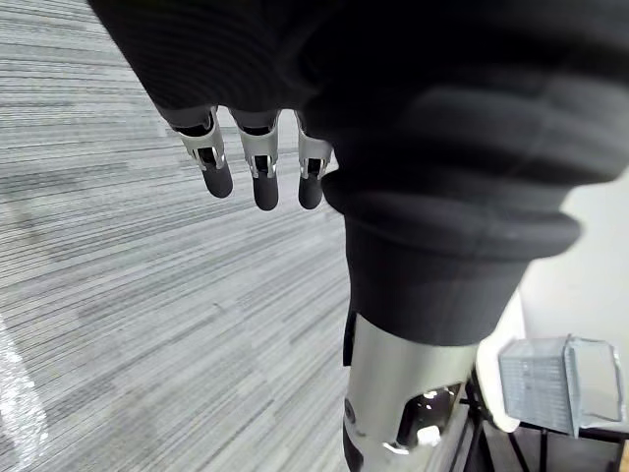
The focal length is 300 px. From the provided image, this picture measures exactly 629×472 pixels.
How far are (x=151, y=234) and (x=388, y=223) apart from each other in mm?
638

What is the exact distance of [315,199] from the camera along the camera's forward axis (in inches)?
7.25

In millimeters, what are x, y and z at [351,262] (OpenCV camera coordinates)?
(8, 4, 81)

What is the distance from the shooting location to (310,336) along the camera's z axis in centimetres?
83.9

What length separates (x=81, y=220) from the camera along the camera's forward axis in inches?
20.45

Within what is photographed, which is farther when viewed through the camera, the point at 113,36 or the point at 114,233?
the point at 114,233

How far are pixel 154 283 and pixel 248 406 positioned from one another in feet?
1.18

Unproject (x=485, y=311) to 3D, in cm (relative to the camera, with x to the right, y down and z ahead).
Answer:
(3.8, 1.5, 6.9)

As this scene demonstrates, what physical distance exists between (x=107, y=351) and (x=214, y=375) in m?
0.21

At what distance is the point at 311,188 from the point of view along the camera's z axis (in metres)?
0.17

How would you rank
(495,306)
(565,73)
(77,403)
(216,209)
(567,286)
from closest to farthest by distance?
(565,73)
(495,306)
(77,403)
(216,209)
(567,286)

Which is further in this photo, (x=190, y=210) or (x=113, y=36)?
(x=190, y=210)

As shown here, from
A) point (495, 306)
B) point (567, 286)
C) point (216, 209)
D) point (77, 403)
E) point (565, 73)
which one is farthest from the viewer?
point (567, 286)

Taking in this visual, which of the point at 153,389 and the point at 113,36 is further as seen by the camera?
the point at 153,389

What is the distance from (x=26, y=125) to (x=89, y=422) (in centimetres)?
50.1

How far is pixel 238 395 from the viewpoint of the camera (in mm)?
690

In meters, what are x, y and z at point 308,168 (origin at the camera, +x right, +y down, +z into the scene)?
(-0.008, -0.042, 0.162)

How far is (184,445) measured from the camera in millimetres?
602

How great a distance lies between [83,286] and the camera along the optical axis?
1.681 feet

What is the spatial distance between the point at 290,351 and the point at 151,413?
1.086 feet

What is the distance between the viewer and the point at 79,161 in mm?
524

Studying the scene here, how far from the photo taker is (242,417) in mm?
693

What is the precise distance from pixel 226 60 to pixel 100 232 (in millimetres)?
606
